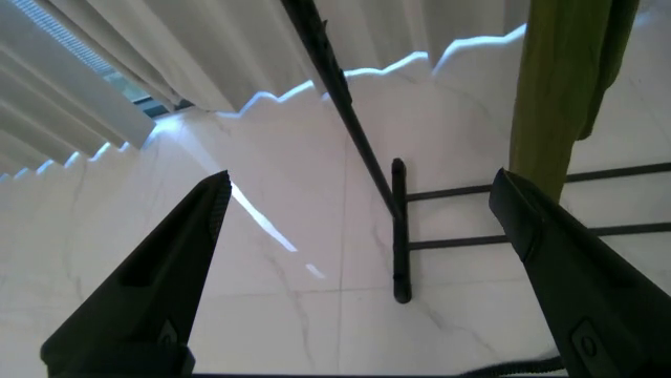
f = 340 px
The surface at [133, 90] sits 1.54 m from the camera.
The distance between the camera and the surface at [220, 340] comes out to 0.94 m.
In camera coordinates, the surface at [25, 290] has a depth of 1.34 m.
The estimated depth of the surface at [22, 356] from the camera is 1.17 m.
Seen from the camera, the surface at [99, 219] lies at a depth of 1.40 m.
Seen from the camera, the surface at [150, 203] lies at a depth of 1.34 m.
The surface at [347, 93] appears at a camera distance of 0.56 m.
